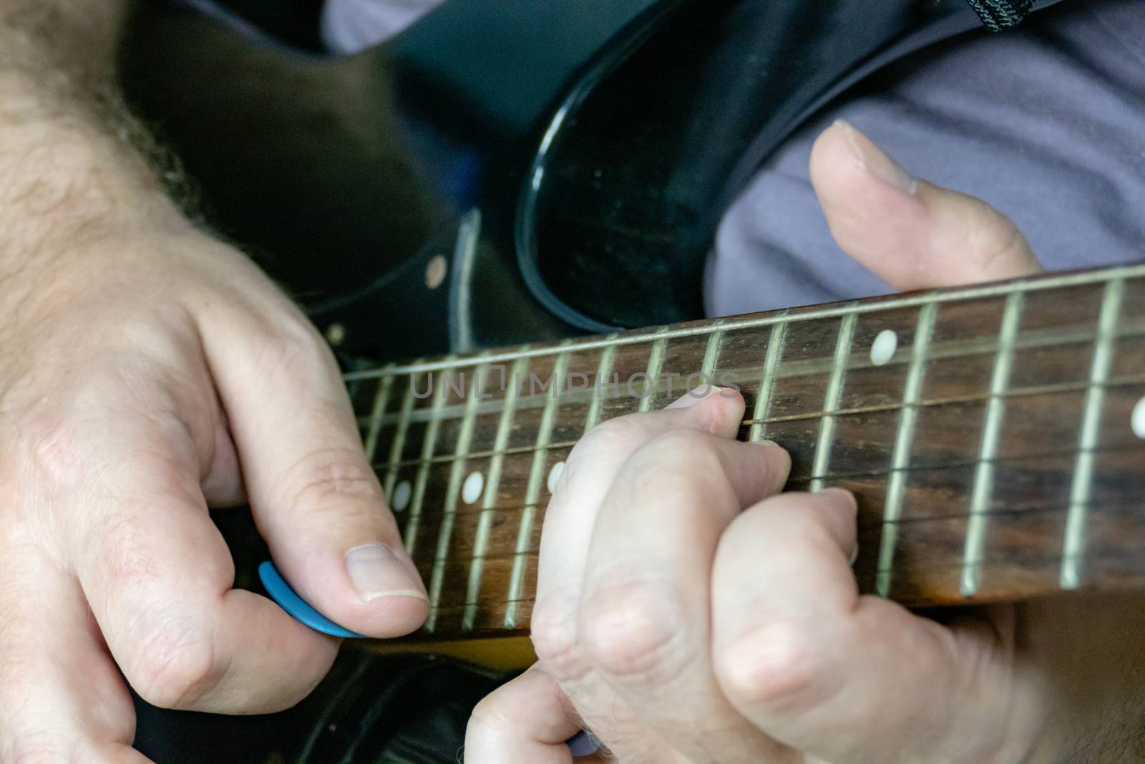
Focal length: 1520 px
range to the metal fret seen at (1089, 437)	24 cm
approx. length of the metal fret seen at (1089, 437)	5 cm
